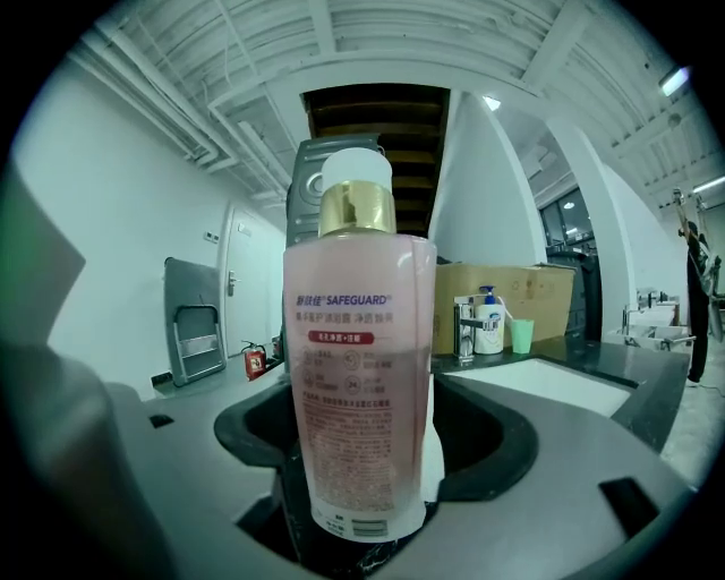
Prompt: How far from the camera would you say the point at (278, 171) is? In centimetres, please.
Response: 174.8 cm.

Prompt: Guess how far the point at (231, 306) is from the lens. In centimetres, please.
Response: 193.8 cm.

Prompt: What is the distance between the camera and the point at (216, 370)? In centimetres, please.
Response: 135.9 cm.

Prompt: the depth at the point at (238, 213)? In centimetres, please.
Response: 199.2 cm.

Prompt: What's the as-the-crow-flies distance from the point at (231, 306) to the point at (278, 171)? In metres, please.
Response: 1.844 m.

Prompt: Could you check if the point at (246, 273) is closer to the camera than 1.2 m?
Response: No.

